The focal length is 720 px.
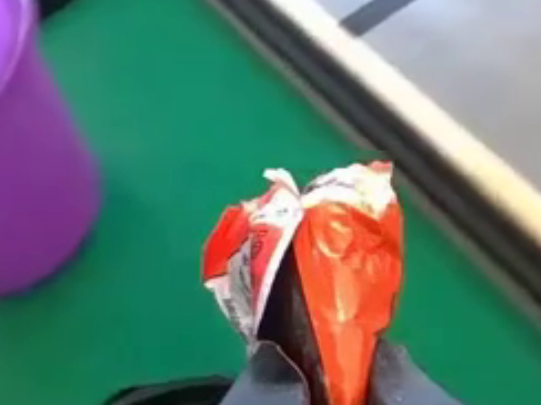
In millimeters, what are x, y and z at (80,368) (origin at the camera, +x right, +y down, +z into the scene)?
(-101, 89, 380)

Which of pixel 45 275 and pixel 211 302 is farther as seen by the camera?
pixel 45 275

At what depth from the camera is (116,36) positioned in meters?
0.526

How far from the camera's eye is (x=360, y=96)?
41.2 centimetres

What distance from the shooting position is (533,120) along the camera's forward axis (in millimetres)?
1388

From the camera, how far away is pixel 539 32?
1.513 metres

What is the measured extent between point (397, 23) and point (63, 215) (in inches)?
53.92

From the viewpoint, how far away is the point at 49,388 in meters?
0.378

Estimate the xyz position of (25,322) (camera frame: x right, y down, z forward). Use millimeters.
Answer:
(-139, 68, 408)

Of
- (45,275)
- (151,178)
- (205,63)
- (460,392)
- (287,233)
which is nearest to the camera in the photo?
(287,233)

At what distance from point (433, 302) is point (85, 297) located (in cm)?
19.3

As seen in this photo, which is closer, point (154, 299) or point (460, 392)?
point (460, 392)

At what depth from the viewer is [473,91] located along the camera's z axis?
1465 mm

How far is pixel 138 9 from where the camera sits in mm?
535

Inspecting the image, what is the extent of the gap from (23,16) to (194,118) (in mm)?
144

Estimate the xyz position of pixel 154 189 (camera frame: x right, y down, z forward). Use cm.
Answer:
(-6.9, -0.7, 43.5)

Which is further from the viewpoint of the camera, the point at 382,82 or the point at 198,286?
the point at 382,82

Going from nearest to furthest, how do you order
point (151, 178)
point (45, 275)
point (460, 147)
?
1. point (460, 147)
2. point (45, 275)
3. point (151, 178)

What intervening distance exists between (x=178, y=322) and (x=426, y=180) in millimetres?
148

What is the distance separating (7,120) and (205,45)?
19.5cm

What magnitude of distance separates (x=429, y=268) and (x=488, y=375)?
0.061m

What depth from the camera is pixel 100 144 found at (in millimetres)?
469

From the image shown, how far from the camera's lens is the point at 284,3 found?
477 mm
